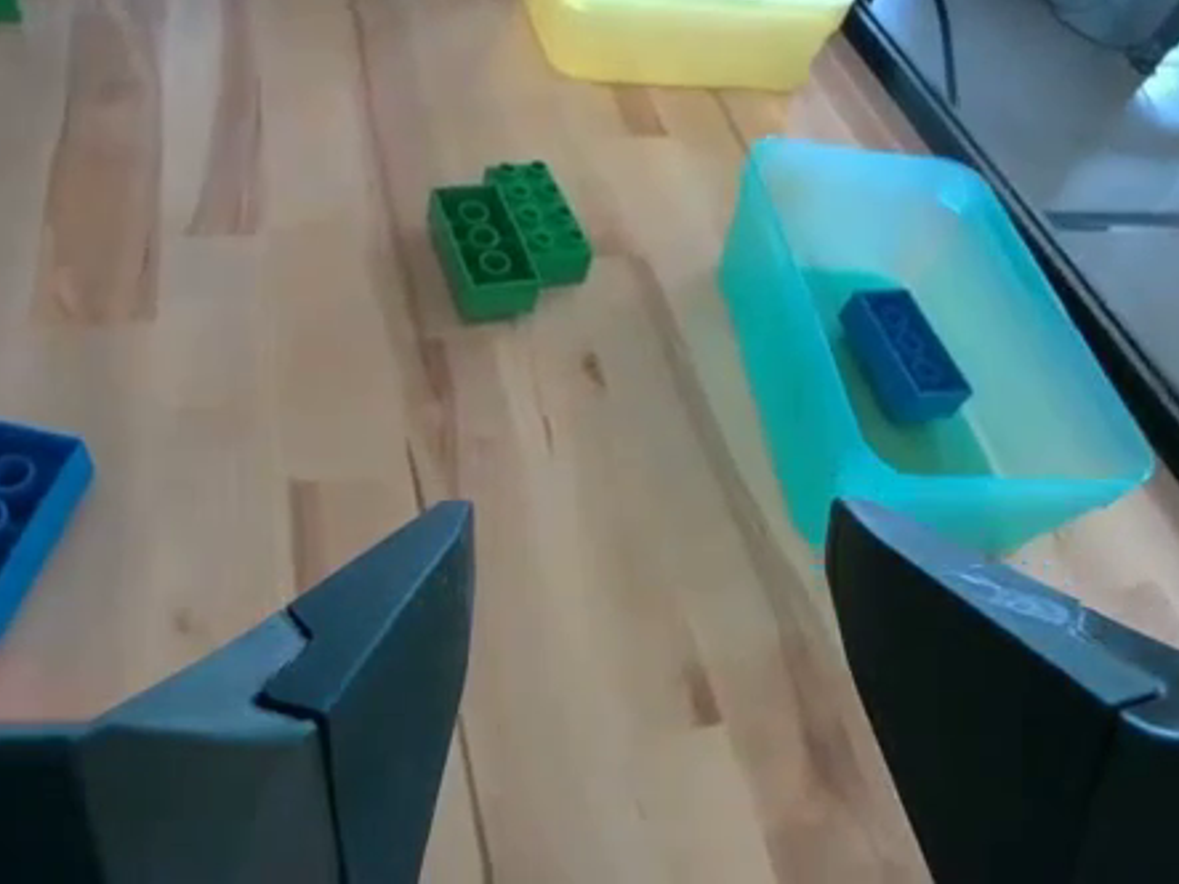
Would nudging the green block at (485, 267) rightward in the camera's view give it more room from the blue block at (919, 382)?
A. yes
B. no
B. no
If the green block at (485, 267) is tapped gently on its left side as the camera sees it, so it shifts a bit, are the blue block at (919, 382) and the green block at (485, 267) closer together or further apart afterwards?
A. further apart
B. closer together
B. closer together
